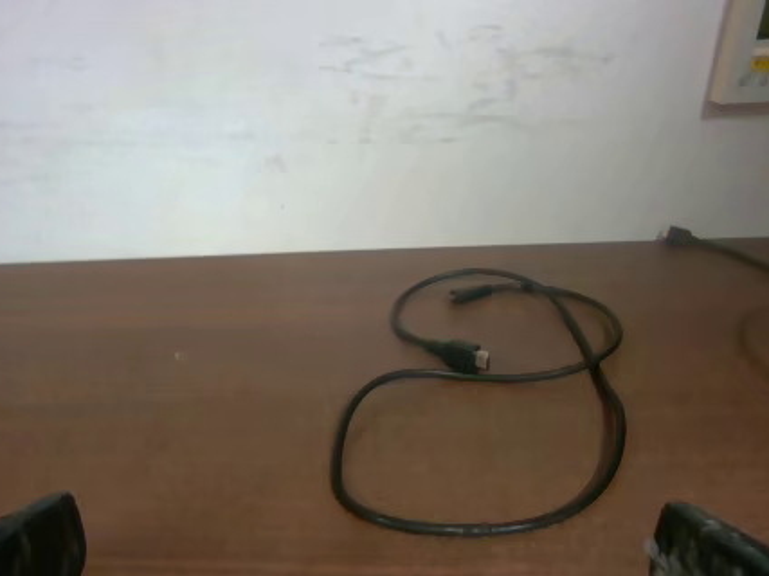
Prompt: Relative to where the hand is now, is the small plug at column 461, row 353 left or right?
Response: right

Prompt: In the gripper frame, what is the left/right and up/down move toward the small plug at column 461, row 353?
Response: Right: 6.3 centimetres / down: 12.5 centimetres.

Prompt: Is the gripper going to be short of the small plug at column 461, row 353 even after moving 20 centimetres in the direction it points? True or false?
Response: True.

